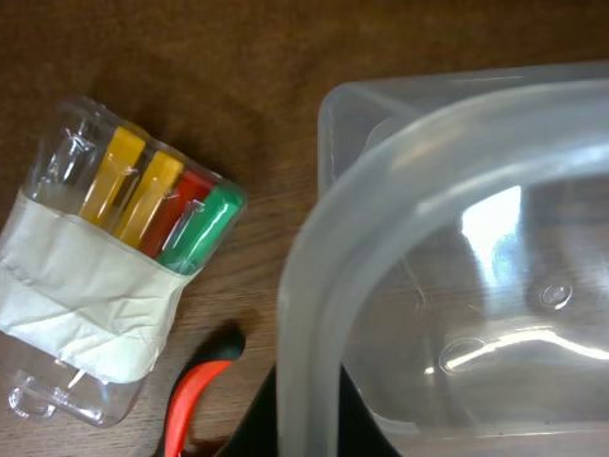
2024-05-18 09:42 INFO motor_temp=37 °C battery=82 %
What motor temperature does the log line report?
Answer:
The log line reports a motor temperature of 37 °C.
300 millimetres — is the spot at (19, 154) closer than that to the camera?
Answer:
Yes.
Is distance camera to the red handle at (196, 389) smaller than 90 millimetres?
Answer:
No.
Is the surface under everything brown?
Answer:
Yes, it is a brown, wood-like surface.
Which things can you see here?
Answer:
I can see a clear plastic container, a translucent curved plastic piece, a clear pack with colourful pieces and a white wrap, and a red and black curved object on a brown surface.
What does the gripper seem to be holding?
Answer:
a translucent, curved plastic piece
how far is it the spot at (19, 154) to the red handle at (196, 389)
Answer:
119 millimetres.
